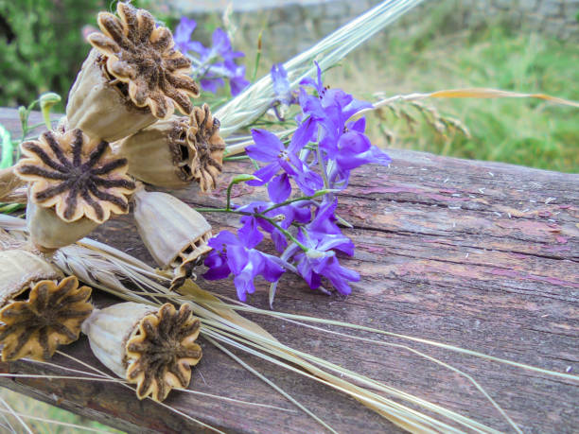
closest between the purple flower cluster @ (308,202) and the spot at pixel (85,160):
spot at pixel (85,160)
lens-to-purple delphinium flower @ (323,251) distance (cm):
26.6
the dried poppy seed pod @ (146,345) depth from viewpoint (cm):
24.3
